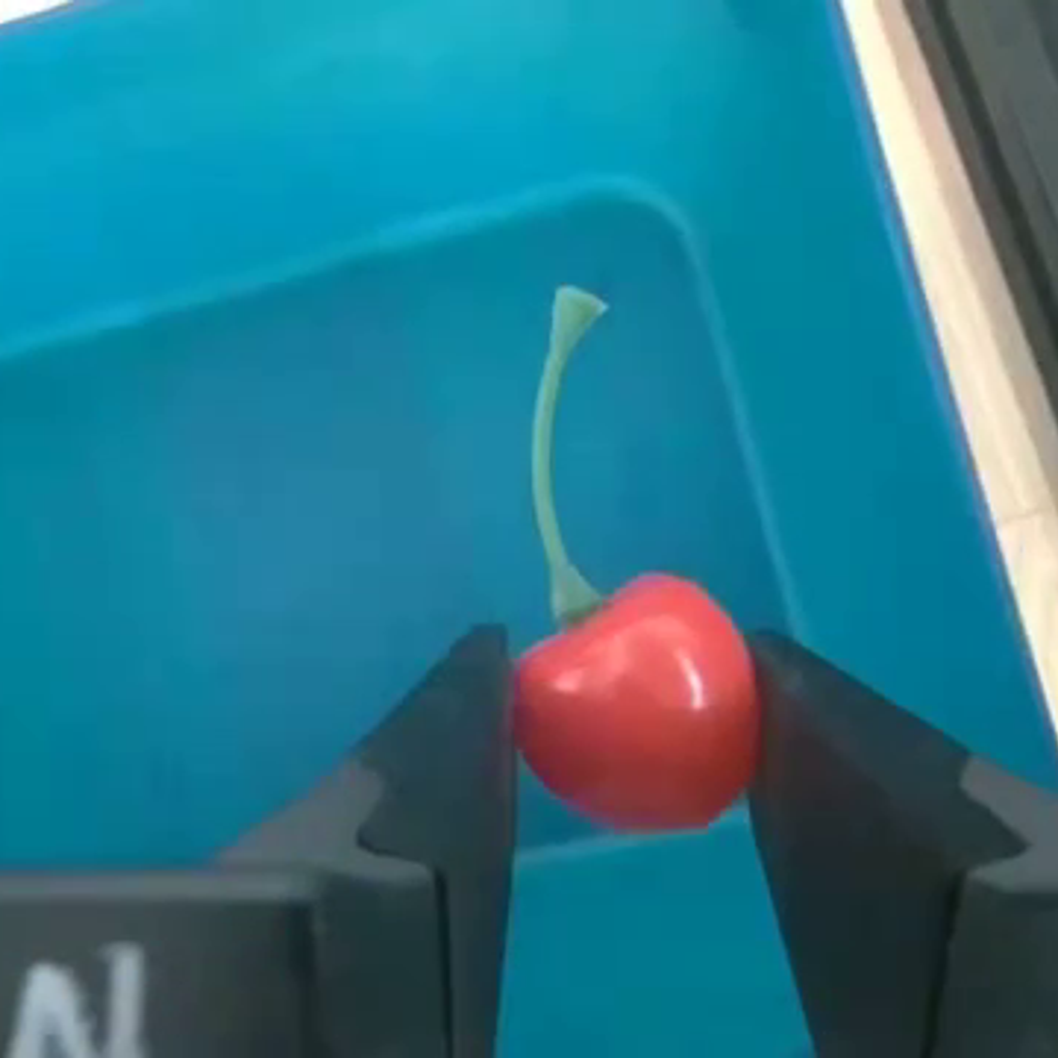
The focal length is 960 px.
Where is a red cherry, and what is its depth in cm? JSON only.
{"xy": [633, 689], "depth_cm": 9.2}
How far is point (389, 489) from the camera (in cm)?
16.6
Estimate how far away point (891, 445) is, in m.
0.107
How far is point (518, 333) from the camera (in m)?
0.165
